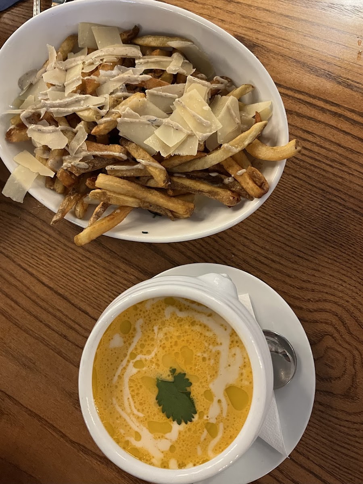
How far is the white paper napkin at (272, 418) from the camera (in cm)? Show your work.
Edge pixels: (243, 294), (275, 450)
Physical size parallel to the image plane ≈ 11.9 cm
Apparent size = √((275 - 243)² + (450 - 294)²) = 159 px
Focal length ≈ 420 px
Distance from the camera = focal length × physical size / apparent size = 420 × 11.9 / 159 = 31.4 cm
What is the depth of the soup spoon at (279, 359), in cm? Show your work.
Edge pixels: (269, 330), (280, 388)
Physical size parallel to the image plane ≈ 4.7 cm
Apparent size = √((280 - 269)² + (388 - 330)²) = 59 px
Distance from the camera = focal length × physical size / apparent size = 420 × 4.7 / 59 = 33.5 cm
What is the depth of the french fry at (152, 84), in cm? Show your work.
Edge pixels: (138, 84), (169, 84)
Physical size parallel to the image plane ≈ 2.4 cm
Apparent size = 169 - 138 = 31 px
Distance from the camera = focal length × physical size / apparent size = 420 × 2.4 / 31 = 32.5 cm
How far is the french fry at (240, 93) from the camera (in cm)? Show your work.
Edge pixels: (226, 95), (253, 87)
Physical size parallel to the image plane ≈ 2.1 cm
Apparent size = √((253 - 226)² + (95 - 87)²) = 28 px
Distance from the camera = focal length × physical size / apparent size = 420 × 2.1 / 28 = 31.5 cm
